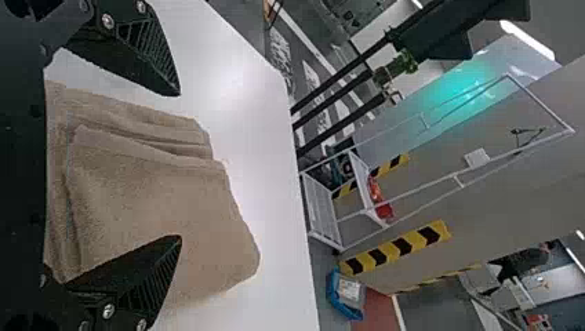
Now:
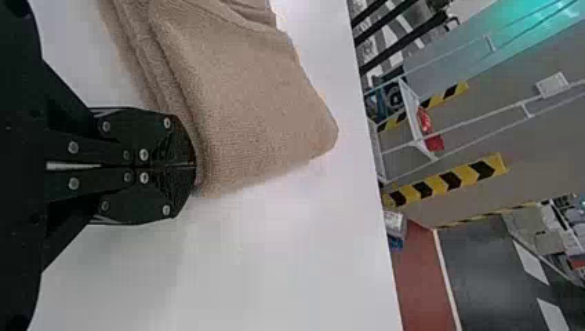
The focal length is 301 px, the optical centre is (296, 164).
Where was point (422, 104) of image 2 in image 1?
[372, 172]
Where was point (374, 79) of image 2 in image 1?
[327, 149]
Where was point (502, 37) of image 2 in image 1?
[435, 116]
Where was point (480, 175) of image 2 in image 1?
[428, 241]
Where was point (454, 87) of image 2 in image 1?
[398, 158]
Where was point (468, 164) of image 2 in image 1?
[416, 230]
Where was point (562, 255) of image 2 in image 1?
[517, 311]
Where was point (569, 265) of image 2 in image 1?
[525, 320]
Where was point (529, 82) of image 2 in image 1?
[459, 155]
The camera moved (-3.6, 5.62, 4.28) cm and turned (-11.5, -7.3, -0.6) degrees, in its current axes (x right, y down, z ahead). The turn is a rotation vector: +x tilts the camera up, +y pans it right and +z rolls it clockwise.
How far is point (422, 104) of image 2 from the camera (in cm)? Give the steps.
Same point in image 1: (372, 172)
Lens distortion: small
Corrected for the turn = (372, 172) rotated by (11.5, 7.3, 0.6) degrees = (416, 111)
Parallax in y = 111 - 104 = 7 px, too small to triangulate
Depth ≈ 226.9 cm
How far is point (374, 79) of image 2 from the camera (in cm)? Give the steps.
Same point in image 1: (327, 149)
Lens distortion: small
Corrected for the turn = (327, 149) rotated by (11.5, 7.3, 0.6) degrees = (369, 86)
Parallax in y = 86 - 79 = 7 px, too small to triangulate
Depth ≈ 275.0 cm
